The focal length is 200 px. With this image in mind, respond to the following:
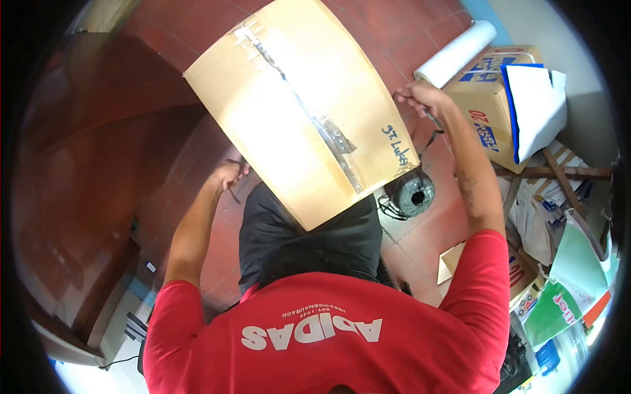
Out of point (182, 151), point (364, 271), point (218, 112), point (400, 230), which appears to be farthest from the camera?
point (400, 230)

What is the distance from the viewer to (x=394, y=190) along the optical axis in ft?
2.001

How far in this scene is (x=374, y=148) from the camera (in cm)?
36.7

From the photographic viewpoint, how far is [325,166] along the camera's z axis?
0.382 metres

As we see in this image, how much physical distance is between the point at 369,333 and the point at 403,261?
0.774 m

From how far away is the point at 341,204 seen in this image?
1.386 feet

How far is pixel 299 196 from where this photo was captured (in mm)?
409

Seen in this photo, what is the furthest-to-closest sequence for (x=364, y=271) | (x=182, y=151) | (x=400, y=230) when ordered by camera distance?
1. (x=400, y=230)
2. (x=182, y=151)
3. (x=364, y=271)

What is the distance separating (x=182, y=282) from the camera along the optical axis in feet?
0.822

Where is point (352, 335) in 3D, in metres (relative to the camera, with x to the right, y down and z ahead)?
(0.038, 0.146, 0.192)

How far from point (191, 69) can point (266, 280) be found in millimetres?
476

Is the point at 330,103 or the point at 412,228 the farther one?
the point at 412,228

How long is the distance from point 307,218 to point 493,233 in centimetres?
35.6

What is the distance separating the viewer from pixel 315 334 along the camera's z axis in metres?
0.204

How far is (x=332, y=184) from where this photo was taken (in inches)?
15.66

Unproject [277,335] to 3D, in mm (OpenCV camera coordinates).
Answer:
(-53, 163, 213)

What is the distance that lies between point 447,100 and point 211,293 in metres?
1.298

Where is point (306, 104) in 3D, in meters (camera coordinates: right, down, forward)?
(-0.021, -0.184, 0.324)

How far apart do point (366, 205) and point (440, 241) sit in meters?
0.593

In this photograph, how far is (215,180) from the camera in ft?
1.427

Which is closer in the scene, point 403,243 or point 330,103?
point 330,103

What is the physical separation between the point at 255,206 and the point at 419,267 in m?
0.871
